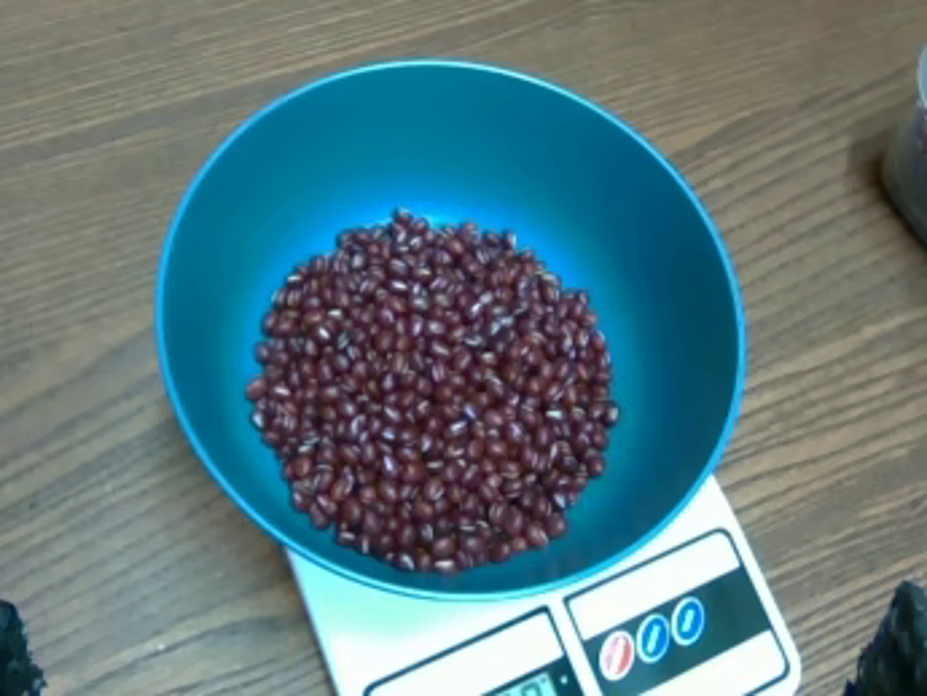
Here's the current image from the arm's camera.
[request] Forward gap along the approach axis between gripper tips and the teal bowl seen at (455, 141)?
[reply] 9.1in
